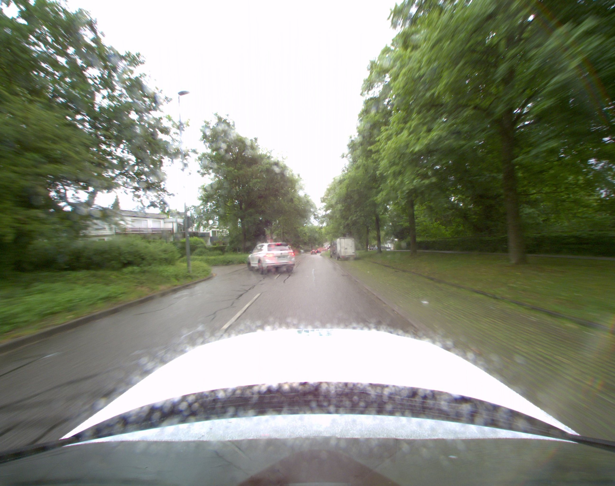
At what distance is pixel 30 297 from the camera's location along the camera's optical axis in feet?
18.5

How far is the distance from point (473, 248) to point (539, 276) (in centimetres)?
1100

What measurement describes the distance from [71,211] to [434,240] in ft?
72.7

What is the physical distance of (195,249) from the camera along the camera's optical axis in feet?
92.6

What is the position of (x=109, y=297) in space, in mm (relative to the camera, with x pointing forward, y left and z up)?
(6609, 5799, -1574)

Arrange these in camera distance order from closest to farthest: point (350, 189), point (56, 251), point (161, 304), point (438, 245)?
point (161, 304)
point (56, 251)
point (350, 189)
point (438, 245)

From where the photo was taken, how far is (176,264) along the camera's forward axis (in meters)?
12.7

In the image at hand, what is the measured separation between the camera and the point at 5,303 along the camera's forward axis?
5097 millimetres

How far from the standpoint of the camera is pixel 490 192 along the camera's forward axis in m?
10.7

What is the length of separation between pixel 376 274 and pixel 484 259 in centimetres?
463

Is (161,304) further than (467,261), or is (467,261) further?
(467,261)

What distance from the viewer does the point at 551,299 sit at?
4787mm

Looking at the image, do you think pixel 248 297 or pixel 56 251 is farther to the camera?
pixel 56 251

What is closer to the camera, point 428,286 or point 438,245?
point 428,286

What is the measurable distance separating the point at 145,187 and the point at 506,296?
1664cm

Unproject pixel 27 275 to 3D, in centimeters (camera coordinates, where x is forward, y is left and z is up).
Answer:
(730, 900, -105)

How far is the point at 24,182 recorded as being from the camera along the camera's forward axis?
19.5ft

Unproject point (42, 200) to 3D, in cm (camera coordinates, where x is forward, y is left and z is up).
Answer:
(704, 824, 125)

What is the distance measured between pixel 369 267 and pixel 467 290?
6.95m

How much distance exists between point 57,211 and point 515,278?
1386 centimetres

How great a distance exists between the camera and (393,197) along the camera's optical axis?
944 cm

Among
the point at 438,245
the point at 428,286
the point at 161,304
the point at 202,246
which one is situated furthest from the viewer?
the point at 202,246

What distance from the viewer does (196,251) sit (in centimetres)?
2542
